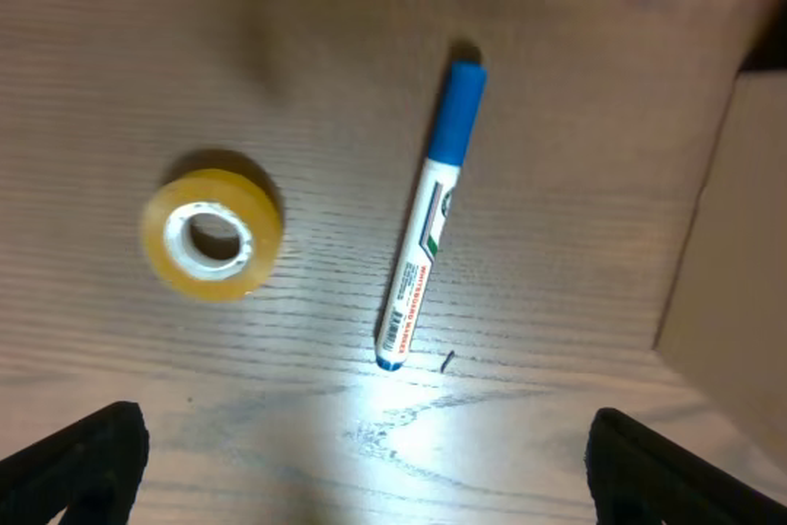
Operator: I'm curious how wide the tape roll is. A rough figure will do.
Robot: About 6 centimeters
Operator: How far from the camera would you say the blue marker is? A rough figure will do.
Robot: About 18 centimeters
Operator: How much distance separates the camera from the tape roll? A rough figure will do.
Robot: About 19 centimeters
